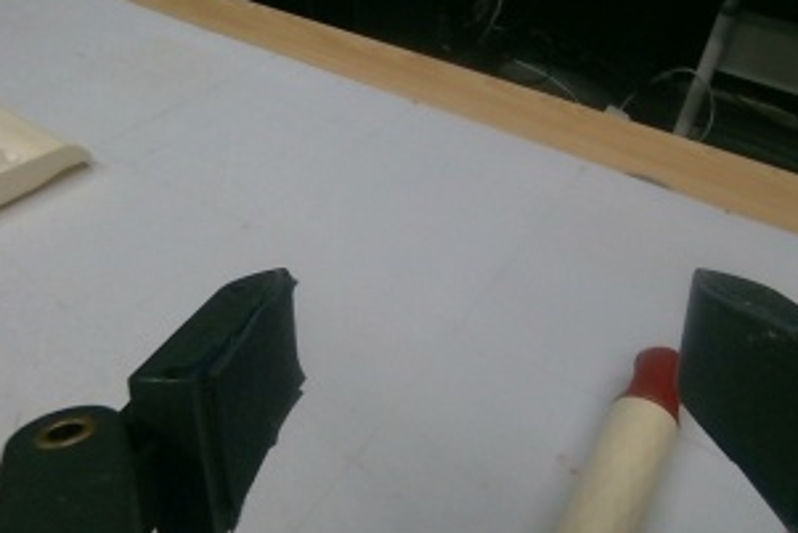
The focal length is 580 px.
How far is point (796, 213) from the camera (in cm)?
33.7
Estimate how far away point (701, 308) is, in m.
0.09
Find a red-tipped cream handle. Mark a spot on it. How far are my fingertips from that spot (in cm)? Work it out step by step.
Where the fingertips would meet: pixel (487, 322), depth ≈ 11.2 cm
Red-tipped cream handle: pixel (603, 499), depth ≈ 18.5 cm
Forward = object depth − fingertip depth = 18.5 − 11.2 = 7.3 cm
Right of the fingertips ≈ 4.3 cm
Down from the fingertips ≈ 6.1 cm
Distance = √(forward² + right² + down²) = √(7.3² + 4.3² + 6.1²) = 10.4 cm
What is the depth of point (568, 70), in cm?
177.5
